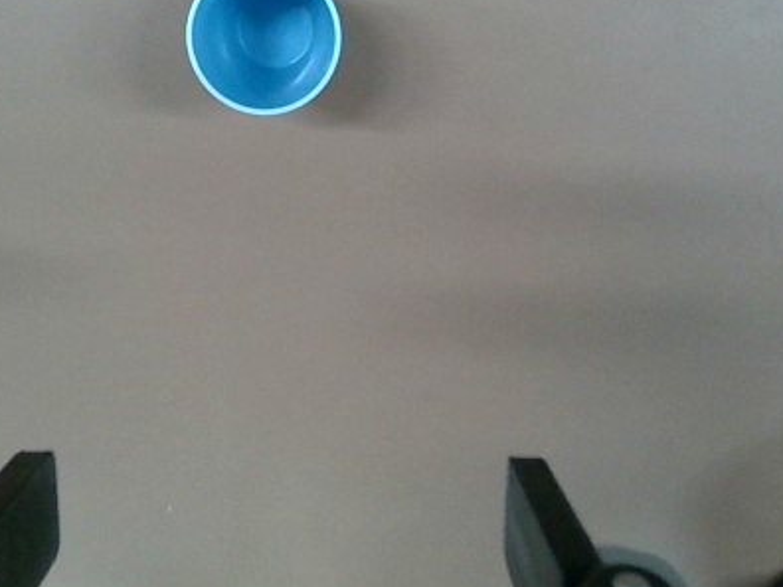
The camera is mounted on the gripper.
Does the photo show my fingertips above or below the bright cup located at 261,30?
In the photo, the fingertips are below the bright cup located at 261,30.

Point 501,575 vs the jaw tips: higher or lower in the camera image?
In the camera image, point 501,575 appears lower than the jaw tips.

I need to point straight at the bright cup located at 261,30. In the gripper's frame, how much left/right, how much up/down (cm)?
Go 3.5 cm left and 12.7 cm up.

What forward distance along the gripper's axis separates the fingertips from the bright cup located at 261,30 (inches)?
13.5 in or so.

